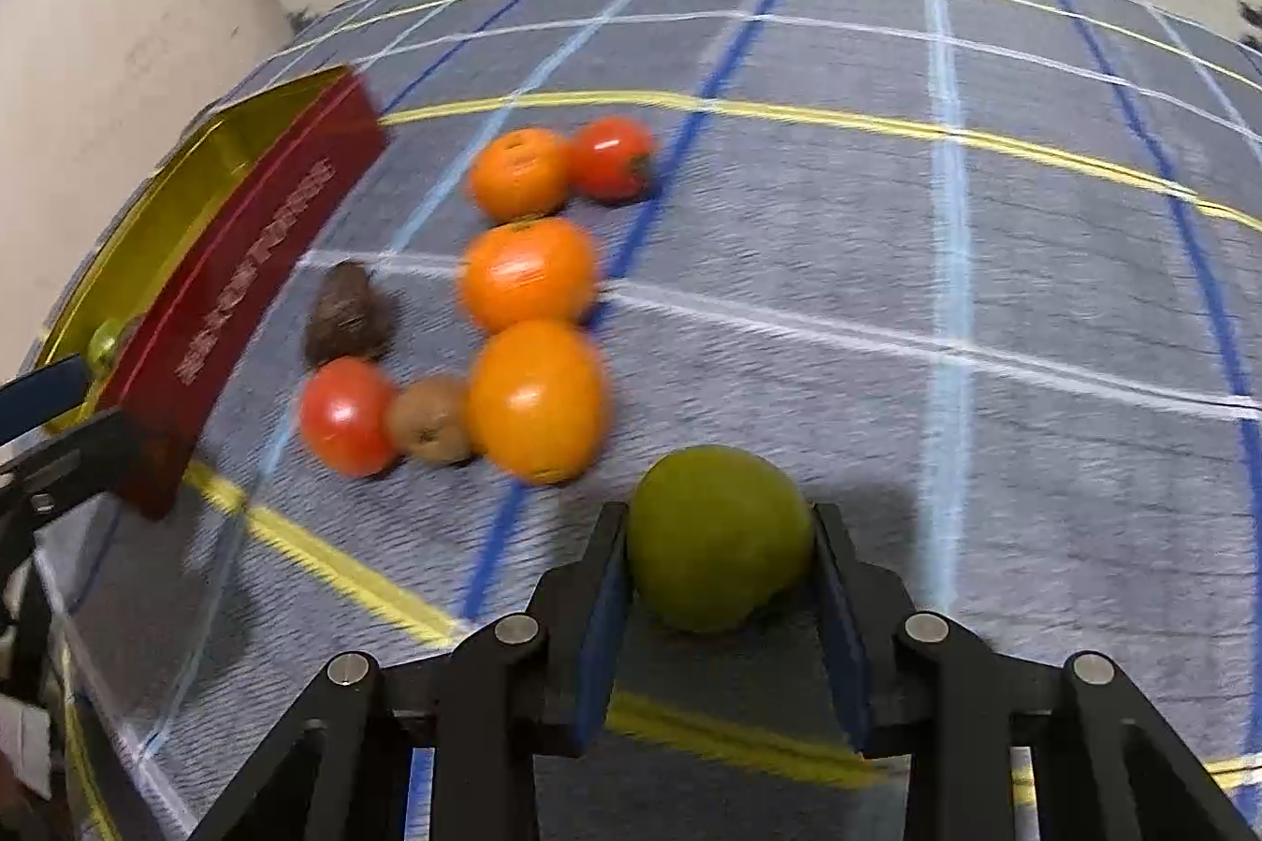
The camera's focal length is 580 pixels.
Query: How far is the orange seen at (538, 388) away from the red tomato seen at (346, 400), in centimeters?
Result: ~6.1 centimetres.
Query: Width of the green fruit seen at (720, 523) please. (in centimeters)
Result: ~3.6 centimetres.
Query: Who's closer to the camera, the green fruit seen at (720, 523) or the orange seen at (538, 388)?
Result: The green fruit.
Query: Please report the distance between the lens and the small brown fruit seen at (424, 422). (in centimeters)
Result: ~13.2 centimetres.
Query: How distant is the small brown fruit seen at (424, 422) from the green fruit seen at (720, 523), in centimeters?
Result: ~8.2 centimetres.
